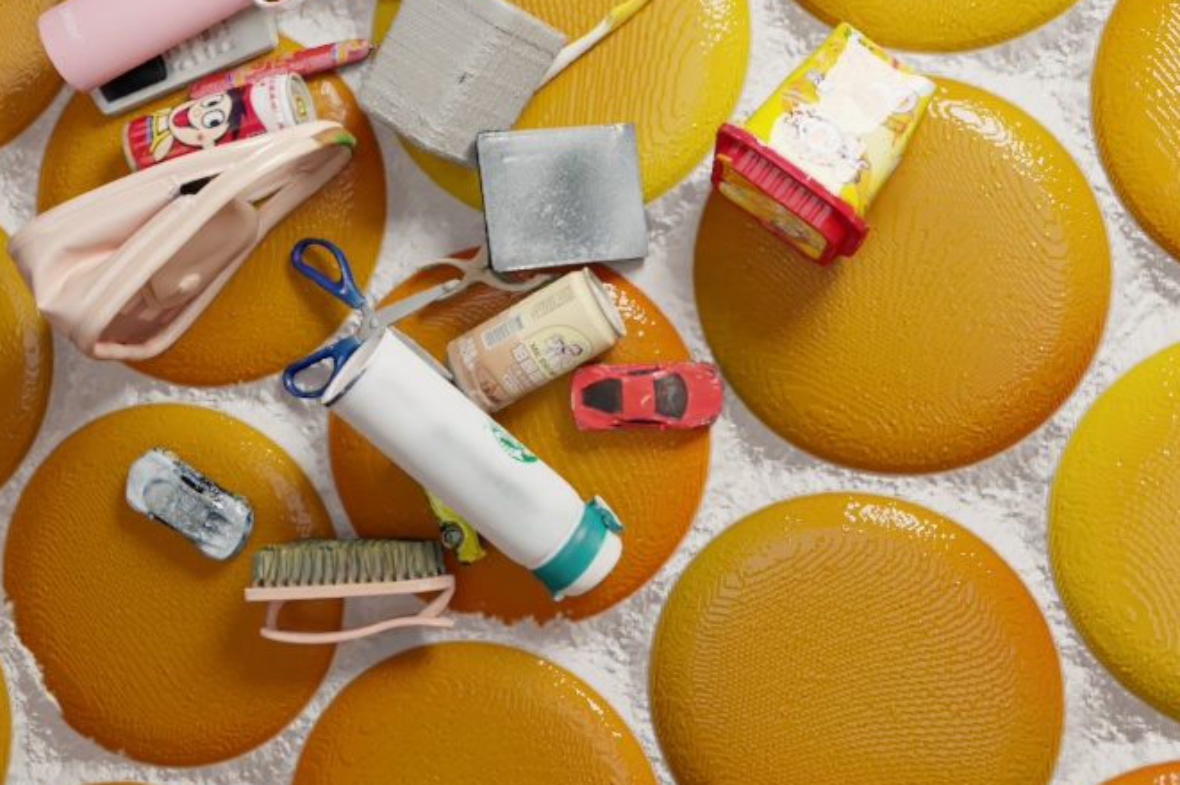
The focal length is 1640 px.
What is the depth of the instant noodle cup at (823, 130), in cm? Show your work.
Edge pixels: (883, 50), (763, 225)
Physical size across the view: about 13.9 cm
Size in the image = sqrt((883 - 763)^2 + (225 - 50)^2) = 212 px
Distance = focal length * physical size / size in the image = 1640 * 13.9 / 212 = 107.5 cm
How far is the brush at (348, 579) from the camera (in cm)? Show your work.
Edge pixels: (243, 592), (453, 590)
Physical size across the view: about 14.8 cm
Size in the image = sqrt((453 - 243)^2 + (592 - 590)^2) = 210 px
Distance = focal length * physical size / size in the image = 1640 * 14.8 / 210 = 115.6 cm
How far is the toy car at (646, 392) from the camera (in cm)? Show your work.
Edge pixels: (570, 397), (723, 395)
Physical size across the view: about 10.6 cm
Size in the image = sqrt((723 - 570)^2 + (397 - 395)^2) = 153 px
Distance = focal length * physical size / size in the image = 1640 * 10.6 / 153 = 113.6 cm
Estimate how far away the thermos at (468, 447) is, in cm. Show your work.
Edge pixels: (346, 355), (608, 573)
Physical size across the view: about 23.1 cm
Size in the image = sqrt((608 - 346)^2 + (573 - 355)^2) = 341 px
Distance = focal length * physical size / size in the image = 1640 * 23.1 / 341 = 111.1 cm
